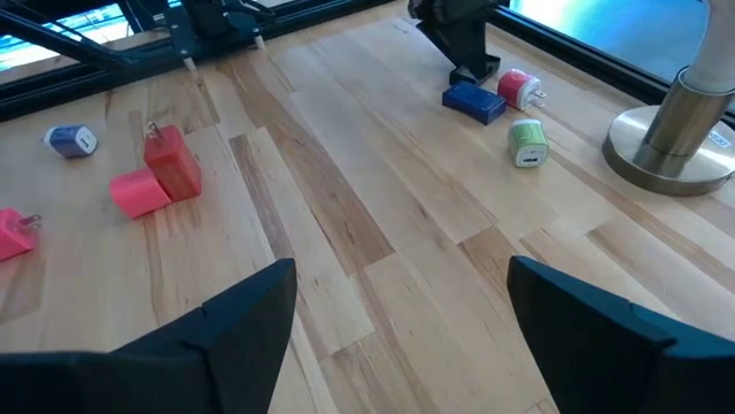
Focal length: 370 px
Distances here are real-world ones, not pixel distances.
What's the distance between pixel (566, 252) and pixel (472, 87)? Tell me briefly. Around 21.3 centimeters.
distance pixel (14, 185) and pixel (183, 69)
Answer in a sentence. It's about 25.3 centimeters.
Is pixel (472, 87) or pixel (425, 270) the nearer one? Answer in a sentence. The nearer one is pixel (425, 270).
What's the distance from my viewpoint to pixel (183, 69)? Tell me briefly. Roughly 54.3 centimeters.
